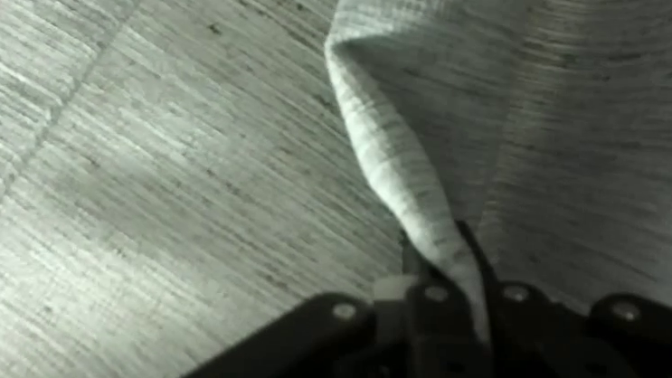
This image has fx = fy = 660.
Could you tell me how far apart the spot at pixel (637, 305) and the spot at pixel (442, 351) really are?
A: 4 cm B: 7 cm
A
Could you tell me how far apart the spot at pixel (461, 266) and the spot at pixel (408, 206) really are?
A: 1 cm B: 2 cm
B
Could you tell me how far apart the spot at pixel (446, 273) and the spot at pixel (506, 318) really are? Roughly is fine.
2 cm
Compute the depth of the spot at pixel (404, 301) in camera coordinates.
A: 13 cm B: 19 cm
A
Pick the nearer of the spot at pixel (408, 206) and the spot at pixel (506, 318).
A: the spot at pixel (408, 206) B: the spot at pixel (506, 318)
B
What's the depth of the spot at pixel (637, 305) in this frame?
A: 12 cm B: 3 cm C: 1 cm D: 6 cm
A
How far away from the viewer does the spot at pixel (461, 266) sit?
A: 14 cm B: 2 cm C: 7 cm D: 3 cm
A
Estimate the camera's range to the spot at pixel (446, 273).
A: 14 cm B: 26 cm
A
